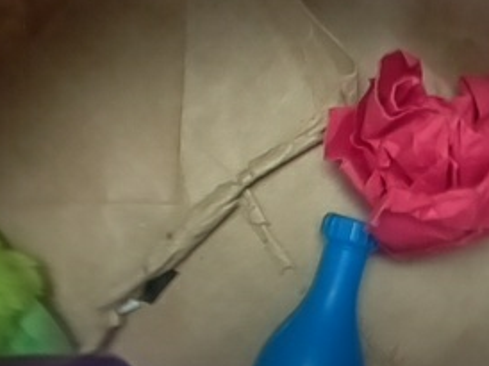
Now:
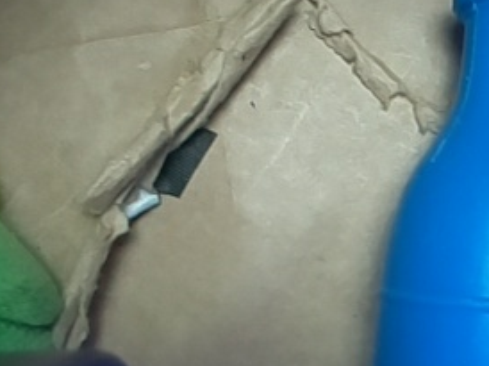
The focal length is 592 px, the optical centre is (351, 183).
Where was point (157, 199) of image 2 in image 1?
[140, 304]
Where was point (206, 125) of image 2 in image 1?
[173, 268]
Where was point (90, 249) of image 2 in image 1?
[97, 332]
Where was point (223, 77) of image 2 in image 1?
[183, 246]
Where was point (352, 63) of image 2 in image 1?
[265, 243]
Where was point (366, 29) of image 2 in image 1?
[278, 222]
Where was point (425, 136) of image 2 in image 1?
[301, 296]
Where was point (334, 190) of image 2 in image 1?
[241, 319]
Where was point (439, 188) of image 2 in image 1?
[281, 348]
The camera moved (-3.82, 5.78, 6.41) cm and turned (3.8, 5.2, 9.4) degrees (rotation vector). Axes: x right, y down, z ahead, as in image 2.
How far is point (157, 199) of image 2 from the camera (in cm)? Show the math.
Match in image 1: (140, 304)
Lens distortion: small
With the camera's turn undone = (140, 304) rotated by (-3.8, -5.2, -9.4) degrees = (101, 390)
Parallax in y = 390 − 199 = 191 px
Pixels from centre = 390 − 183 = 207 px
Depth = (focal length × move down − pixels from centre × move ahead) / parallax = (592 × 5.78 − 207 × 6.41) / 191 = (3421.76 − 1326.87) / 191 = 2094.89 / 191 = 11.0 cm
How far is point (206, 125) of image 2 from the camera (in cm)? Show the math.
Match in image 1: (173, 268)
Lens distortion: small
With the camera's turn undone = (173, 268) rotated by (-3.8, -5.2, -9.4) degrees = (130, 346)
Parallax in y = 346 − 125 = 221 px
Pixels from centre = 346 − 183 = 163 px
Depth = (focal length × move down − pixels from centre × move ahead) / parallax = (592 × 5.78 − 163 × 6.41) / 221 = (3421.76 − 1044.83) / 221 = 2376.93 / 221 = 10.8 cm
